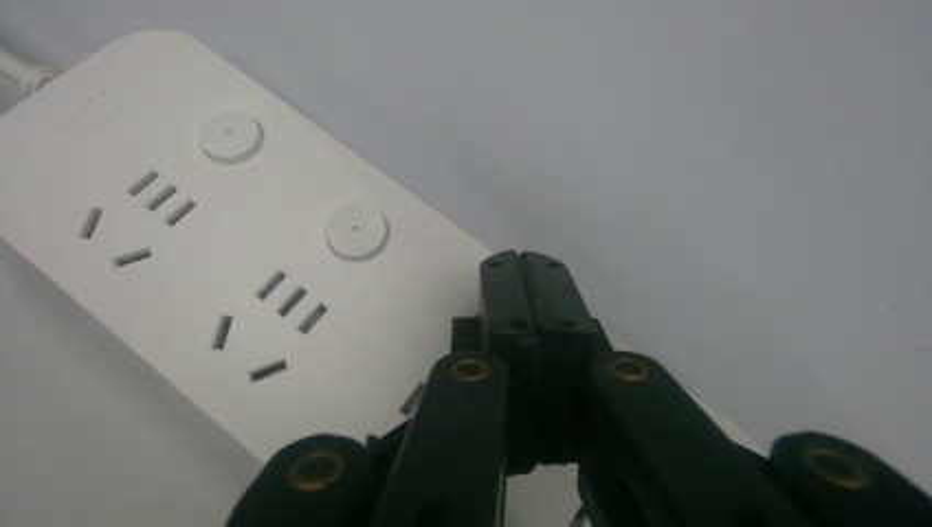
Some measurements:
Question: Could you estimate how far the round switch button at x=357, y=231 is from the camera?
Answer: 11.2 centimeters.

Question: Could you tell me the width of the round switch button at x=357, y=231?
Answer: 1.5 centimeters.

